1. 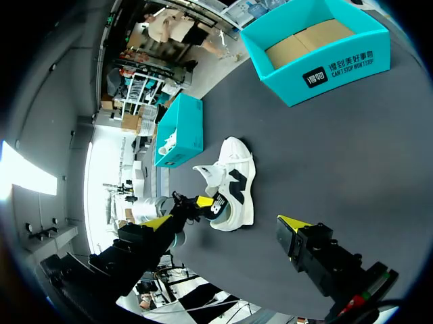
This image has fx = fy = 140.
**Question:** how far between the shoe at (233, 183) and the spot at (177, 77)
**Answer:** ~3.26m

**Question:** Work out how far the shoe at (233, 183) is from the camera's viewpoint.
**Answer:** ~0.39m

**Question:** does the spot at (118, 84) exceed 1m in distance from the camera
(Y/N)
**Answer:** Y

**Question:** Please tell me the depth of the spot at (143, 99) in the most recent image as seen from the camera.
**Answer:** ~3.25m

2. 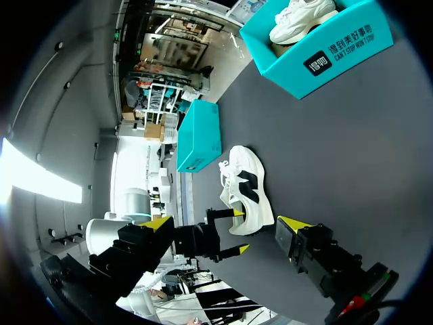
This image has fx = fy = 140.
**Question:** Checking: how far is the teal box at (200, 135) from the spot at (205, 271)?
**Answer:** ~2.03m

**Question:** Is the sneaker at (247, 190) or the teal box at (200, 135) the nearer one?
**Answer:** the sneaker

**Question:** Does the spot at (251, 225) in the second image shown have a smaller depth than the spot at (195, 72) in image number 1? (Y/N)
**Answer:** Y

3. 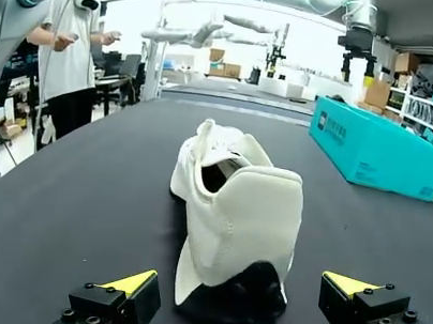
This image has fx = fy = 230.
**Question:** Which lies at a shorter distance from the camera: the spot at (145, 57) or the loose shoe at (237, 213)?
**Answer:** the loose shoe at (237, 213)

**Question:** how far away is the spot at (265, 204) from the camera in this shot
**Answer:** ~0.11m

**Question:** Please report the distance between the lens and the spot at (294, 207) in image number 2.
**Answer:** ~0.32m

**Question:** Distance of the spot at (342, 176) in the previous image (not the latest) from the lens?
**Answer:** ~0.21m

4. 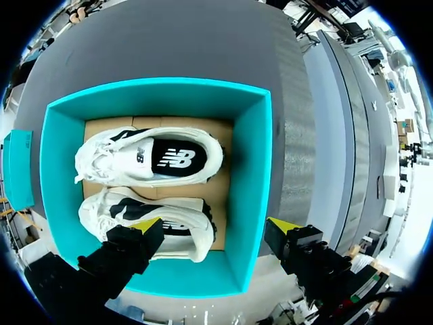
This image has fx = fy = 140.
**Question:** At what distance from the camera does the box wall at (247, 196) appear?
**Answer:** ~0.19m

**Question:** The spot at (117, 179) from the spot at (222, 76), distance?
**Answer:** ~0.29m

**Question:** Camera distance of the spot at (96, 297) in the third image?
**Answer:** ~0.06m

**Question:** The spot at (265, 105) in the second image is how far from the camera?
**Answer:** ~0.42m

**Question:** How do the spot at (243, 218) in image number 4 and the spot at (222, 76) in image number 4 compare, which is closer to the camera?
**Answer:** the spot at (243, 218) in image number 4

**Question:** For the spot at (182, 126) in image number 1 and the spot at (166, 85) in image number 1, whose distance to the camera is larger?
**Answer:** the spot at (166, 85) in image number 1

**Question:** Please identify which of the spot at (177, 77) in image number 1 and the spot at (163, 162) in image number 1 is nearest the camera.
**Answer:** the spot at (163, 162) in image number 1

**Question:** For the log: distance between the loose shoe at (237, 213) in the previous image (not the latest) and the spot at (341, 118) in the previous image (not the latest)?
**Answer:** ~0.49m

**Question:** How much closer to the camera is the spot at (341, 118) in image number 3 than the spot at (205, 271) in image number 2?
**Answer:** 1.21m

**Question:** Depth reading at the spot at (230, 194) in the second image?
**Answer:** ~0.40m

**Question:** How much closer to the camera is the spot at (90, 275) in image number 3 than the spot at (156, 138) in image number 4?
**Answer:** 0.05m

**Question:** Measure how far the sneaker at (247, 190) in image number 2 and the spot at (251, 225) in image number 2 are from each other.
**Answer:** ~0.09m

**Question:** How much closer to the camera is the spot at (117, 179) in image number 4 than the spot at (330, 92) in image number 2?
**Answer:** 0.07m

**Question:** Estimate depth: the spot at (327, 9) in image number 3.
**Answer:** ~2.94m

